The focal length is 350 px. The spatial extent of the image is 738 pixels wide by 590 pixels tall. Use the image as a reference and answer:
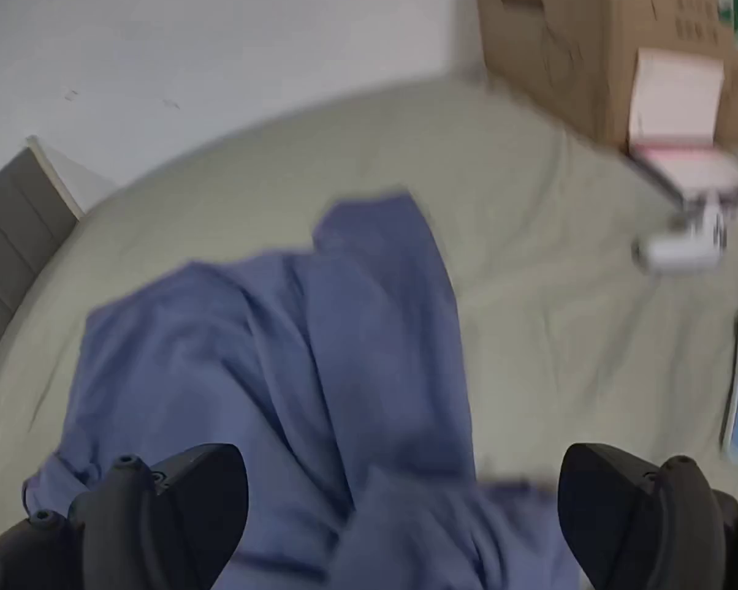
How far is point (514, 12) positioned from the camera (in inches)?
21.12

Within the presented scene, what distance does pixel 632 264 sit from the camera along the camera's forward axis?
0.283 metres

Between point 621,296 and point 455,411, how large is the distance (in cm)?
19.2

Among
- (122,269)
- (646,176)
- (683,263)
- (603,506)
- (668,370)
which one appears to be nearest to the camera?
(603,506)

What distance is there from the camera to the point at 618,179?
373 mm

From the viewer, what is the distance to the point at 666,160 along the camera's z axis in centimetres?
36.8

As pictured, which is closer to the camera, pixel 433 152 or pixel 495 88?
pixel 433 152

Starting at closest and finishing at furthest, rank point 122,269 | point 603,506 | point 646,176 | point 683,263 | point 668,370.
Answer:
point 603,506 → point 668,370 → point 683,263 → point 646,176 → point 122,269

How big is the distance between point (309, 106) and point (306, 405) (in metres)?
0.859

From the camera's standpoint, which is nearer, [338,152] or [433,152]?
[433,152]

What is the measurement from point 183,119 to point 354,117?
0.596m

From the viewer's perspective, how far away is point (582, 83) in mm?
416

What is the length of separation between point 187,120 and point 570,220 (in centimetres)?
106.4

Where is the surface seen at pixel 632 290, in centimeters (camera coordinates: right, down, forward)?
(24.8, -0.5, 26.6)

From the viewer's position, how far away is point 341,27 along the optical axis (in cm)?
75.4

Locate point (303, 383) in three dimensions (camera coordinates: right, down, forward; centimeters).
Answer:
(-5.4, 7.2, 27.6)

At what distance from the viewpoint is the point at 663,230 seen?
0.979 feet

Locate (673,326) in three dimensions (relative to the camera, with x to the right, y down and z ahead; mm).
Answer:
(270, 29, 229)

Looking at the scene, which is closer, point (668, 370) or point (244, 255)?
point (668, 370)

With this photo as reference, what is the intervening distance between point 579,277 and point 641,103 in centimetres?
34.8

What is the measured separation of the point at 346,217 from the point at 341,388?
219mm

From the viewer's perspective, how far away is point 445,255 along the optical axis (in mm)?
349

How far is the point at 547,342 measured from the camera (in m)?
0.260
